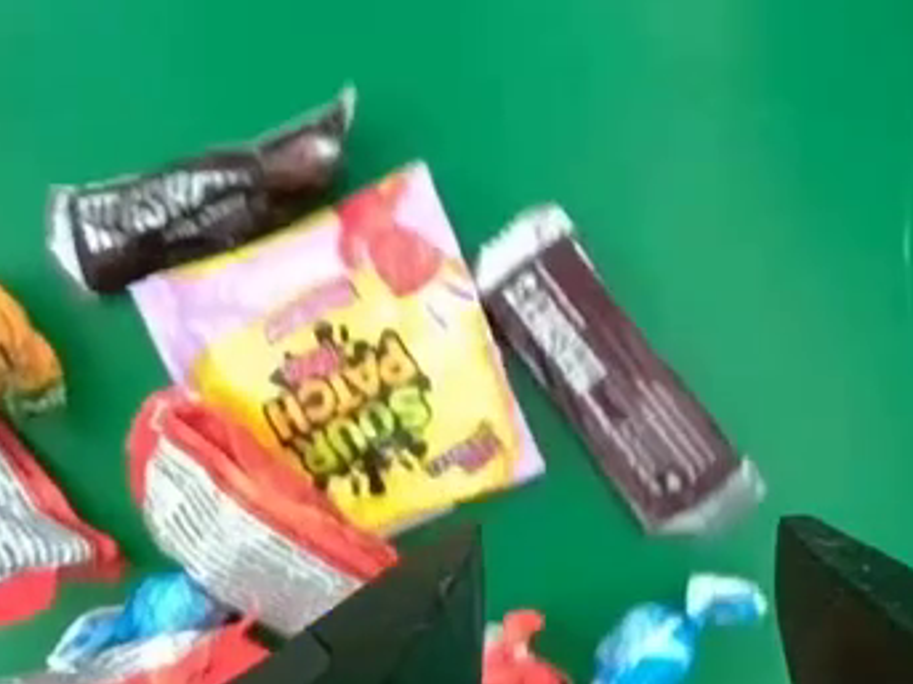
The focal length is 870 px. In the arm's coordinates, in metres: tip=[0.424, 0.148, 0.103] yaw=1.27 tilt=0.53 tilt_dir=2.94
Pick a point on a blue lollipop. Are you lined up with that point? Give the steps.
Blue lollipop: at (632, 658)
Spot straight below the gripper: (611, 574)
Gap right in the image ≈ 0.004 m
Gap up in the image ≈ -0.019 m
Image right, in the arm's axes = (cos(yaw), sin(yaw)) = (cos(1.27), sin(1.27)) = (0.296, 0.955)
Image up, in the arm's axes = (-sin(yaw), cos(yaw)) = (-0.955, 0.296)
Move = gap right * image right + gap up * image up = 0.004 * (0.296, 0.955) + (-0.019) * (-0.955, 0.296) = (0.019, -0.002) m
Target = tip + move = (0.424, 0.148) + (0.019, -0.002) = (0.443, 0.146) m
Length of the move = sqrt(0.019^2 + (-0.002)^2) = 0.019 m
Lined up (within 0.02 m)? 0.019 < 0.02, so yes
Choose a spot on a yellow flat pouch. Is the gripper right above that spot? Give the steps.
Yellow flat pouch: at (342, 397)
Spot straight below the gripper: (611, 574)
Gap right in the image ≈ -0.063 m
Gap up in the image ≈ 0.040 m
Image right, in the arm's axes = (cos(yaw), sin(yaw)) = (cos(1.27), sin(1.27)) = (0.296, 0.955)
Image up, in the arm's axes = (-sin(yaw), cos(yaw)) = (-0.955, 0.296)
Move = gap right * image right + gap up * image up = -0.063 * (0.296, 0.955) + 0.040 * (-0.955, 0.296) = (-0.057, -0.048) m
Target = tip + move = (0.424, 0.148) + (-0.057, -0.048) = (0.367, 0.100) m
Length of the move = sqrt((-0.057)^2 + (-0.048)^2) = 0.075 m
Lined up (within 0.02 m)? 0.075 >= 0.02, so no
